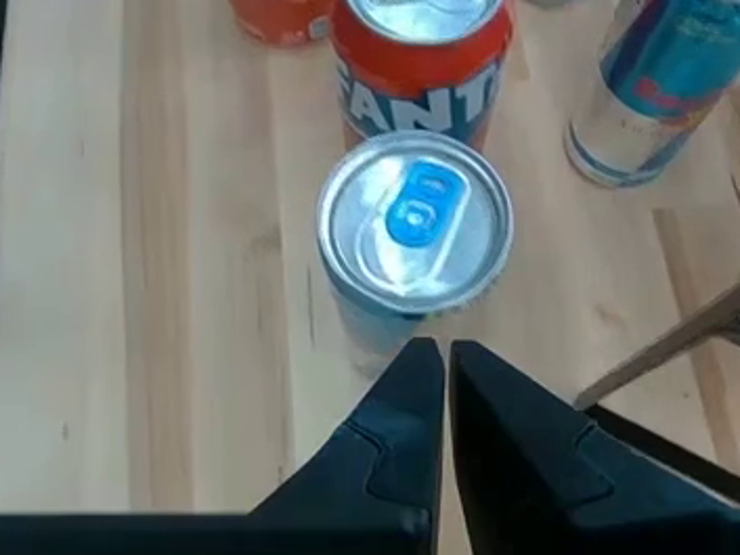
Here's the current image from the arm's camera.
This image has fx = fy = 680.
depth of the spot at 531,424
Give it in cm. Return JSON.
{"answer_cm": 7.5}
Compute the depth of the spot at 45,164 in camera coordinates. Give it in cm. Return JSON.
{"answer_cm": 34.0}
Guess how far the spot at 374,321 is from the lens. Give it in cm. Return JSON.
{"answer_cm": 19.6}
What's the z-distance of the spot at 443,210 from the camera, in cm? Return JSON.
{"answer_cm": 18.2}
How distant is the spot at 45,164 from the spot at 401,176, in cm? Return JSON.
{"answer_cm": 23.1}
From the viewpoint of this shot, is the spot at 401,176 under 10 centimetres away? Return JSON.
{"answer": false}
